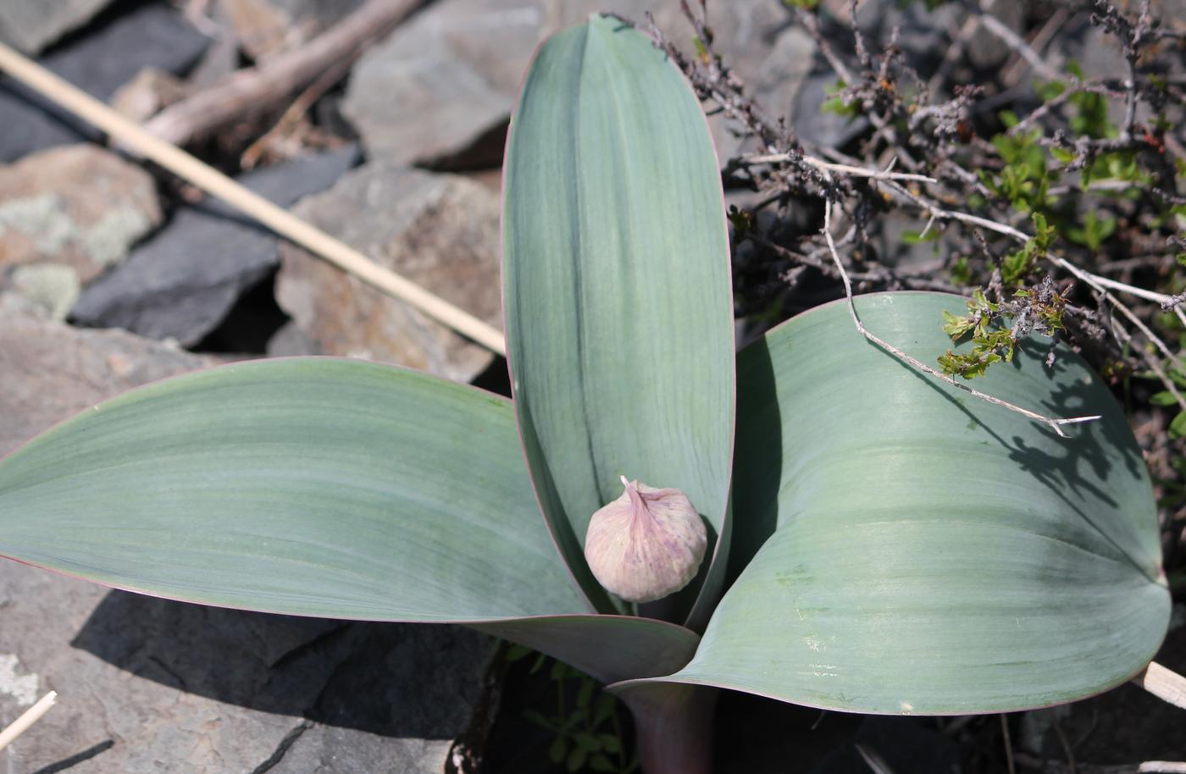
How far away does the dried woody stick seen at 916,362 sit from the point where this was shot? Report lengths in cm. 34.7
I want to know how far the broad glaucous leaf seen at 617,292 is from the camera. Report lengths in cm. 37.3
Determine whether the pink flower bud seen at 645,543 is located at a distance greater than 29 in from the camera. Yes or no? No.
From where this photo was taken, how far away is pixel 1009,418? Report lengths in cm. 35.0
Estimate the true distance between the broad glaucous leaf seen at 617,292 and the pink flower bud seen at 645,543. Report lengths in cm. 7.2
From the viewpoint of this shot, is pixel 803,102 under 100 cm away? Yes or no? Yes.
